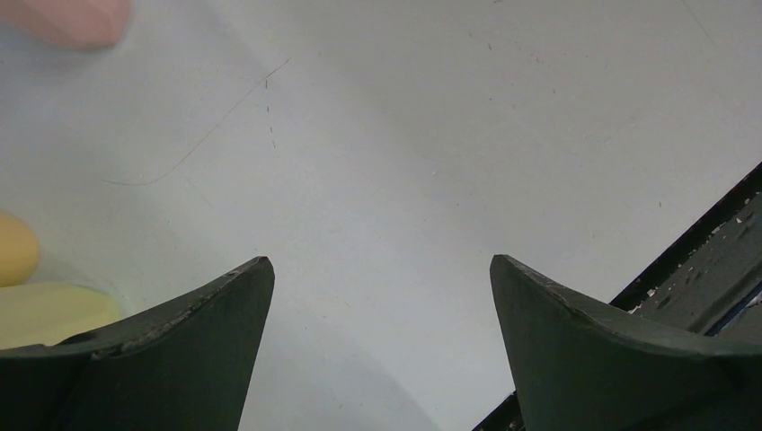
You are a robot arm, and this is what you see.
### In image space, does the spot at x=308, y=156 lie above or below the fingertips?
In the 2D image, the spot at x=308, y=156 is above the fingertips.

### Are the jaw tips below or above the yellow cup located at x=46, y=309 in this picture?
The jaw tips appear above the yellow cup located at x=46, y=309 in the picture.

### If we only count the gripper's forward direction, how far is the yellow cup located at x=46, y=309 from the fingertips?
0.017 m or so.

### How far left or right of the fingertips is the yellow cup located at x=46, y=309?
0.187 m to the left to line up with the yellow cup located at x=46, y=309.

